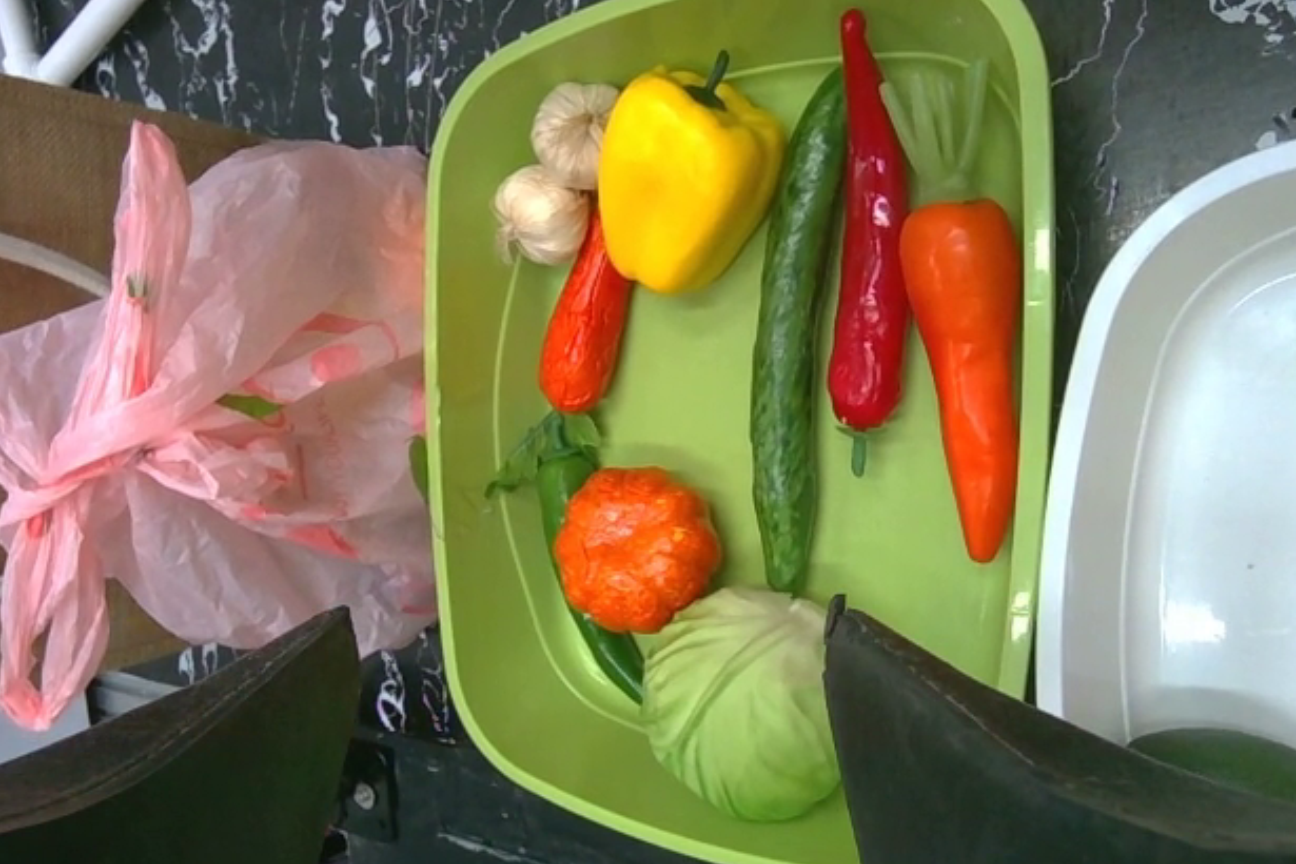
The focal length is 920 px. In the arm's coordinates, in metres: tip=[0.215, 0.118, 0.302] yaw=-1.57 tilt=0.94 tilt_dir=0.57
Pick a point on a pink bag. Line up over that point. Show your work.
Pink bag: at (186, 420)
Going straight down, the gripper lands at: (987, 488)
Offset right in the image ≈ -0.276 m
Offset up in the image ≈ 0.028 m
Image right, in the arm's axes = (cos(yaw), sin(yaw)) = (cos(-1.57), sin(-1.57)) = (0.001, -1.000)
Image up, in the arm's axes = (-sin(yaw), cos(yaw)) = (1.000, 0.001)
Move = offset right × image right + offset up × image up = -0.276 × (0.001, -1.000) + 0.028 × (1.000, 0.001) = (0.028, 0.276) m
Goal = tip + move = (0.215, 0.118) + (0.028, 0.276) = (0.243, 0.394) m
Distance to move = √(0.028² + 0.276²) = 0.277 m
Already lined up (within 0.02 m)? 0.277 ≥ 0.02, so no
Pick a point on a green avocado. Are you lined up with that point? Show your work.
Green avocado: at (1240, 761)
Going straight down, the gripper lands at: (987, 488)
Offset right in the image ≈ 0.090 m
Offset up in the image ≈ -0.089 m
Image right, in the arm's axes = (cos(yaw), sin(yaw)) = (cos(-1.57), sin(-1.57)) = (0.001, -1.000)
Image up, in the arm's axes = (-sin(yaw), cos(yaw)) = (1.000, 0.001)
Move = offset right × image right + offset up × image up = 0.090 × (0.001, -1.000) + (-0.089) × (1.000, 0.001) = (-0.089, -0.090) m
Goal = tip + move = (0.215, 0.118) + (-0.089, -0.090) = (0.126, 0.028) m
Distance to move = √((-0.089)² + (-0.090)²) = 0.127 m
Lined up (within 0.02 m)? 0.127 ≥ 0.02, so no
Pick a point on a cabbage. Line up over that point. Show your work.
Cabbage: at (732, 700)
Going straight down, the gripper lands at: (987, 488)
Offset right in the image ≈ -0.081 m
Offset up in the image ≈ -0.087 m
Image right, in the arm's axes = (cos(yaw), sin(yaw)) = (cos(-1.57), sin(-1.57)) = (0.001, -1.000)
Image up, in the arm's axes = (-sin(yaw), cos(yaw)) = (1.000, 0.001)
Move = offset right × image right + offset up × image up = -0.081 × (0.001, -1.000) + (-0.087) × (1.000, 0.001) = (-0.087, 0.081) m
Goal = tip + move = (0.215, 0.118) + (-0.087, 0.081) = (0.128, 0.199) m
Distance to move = √((-0.087)² + 0.081²) = 0.119 m
Already lined up (within 0.02 m)? 0.119 ≥ 0.02, so no
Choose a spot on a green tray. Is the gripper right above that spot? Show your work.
Green tray: at (544, 715)
Going straight down, the gripper lands at: (987, 488)
Offset right in the image ≈ -0.215 m
Offset up in the image ≈ -0.133 m
Image right, in the arm's axes = (cos(yaw), sin(yaw)) = (cos(-1.57), sin(-1.57)) = (0.001, -1.000)
Image up, in the arm's axes = (-sin(yaw), cos(yaw)) = (1.000, 0.001)
Move = offset right × image right + offset up × image up = -0.215 × (0.001, -1.000) + (-0.133) × (1.000, 0.001) = (-0.133, 0.215) m
Goal = tip + move = (0.215, 0.118) + (-0.133, 0.215) = (0.082, 0.333) m
Distance to move = √((-0.133)² + 0.215²) = 0.253 m
Lined up (within 0.02 m)? 0.253 ≥ 0.02, so no
